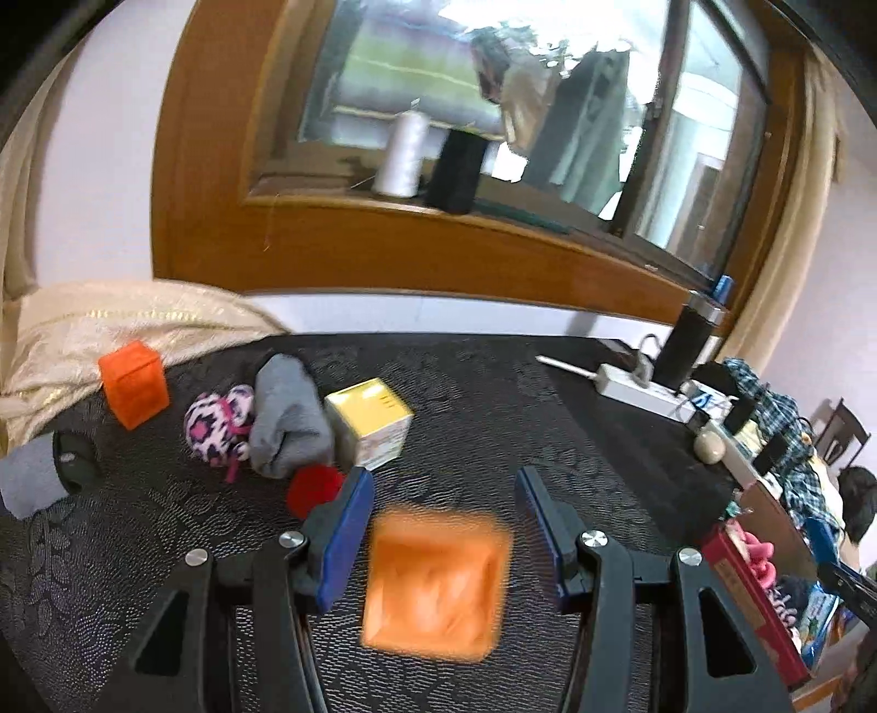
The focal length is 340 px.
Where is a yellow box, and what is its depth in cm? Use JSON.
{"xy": [368, 420], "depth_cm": 22.3}
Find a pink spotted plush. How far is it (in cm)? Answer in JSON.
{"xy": [220, 425], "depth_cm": 20.1}
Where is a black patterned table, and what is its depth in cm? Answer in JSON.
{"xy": [494, 394], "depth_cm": 36.9}
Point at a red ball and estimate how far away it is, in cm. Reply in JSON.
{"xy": [313, 491], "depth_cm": 19.1}
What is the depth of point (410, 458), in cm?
27.3
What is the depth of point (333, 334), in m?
0.389
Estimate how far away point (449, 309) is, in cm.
45.8
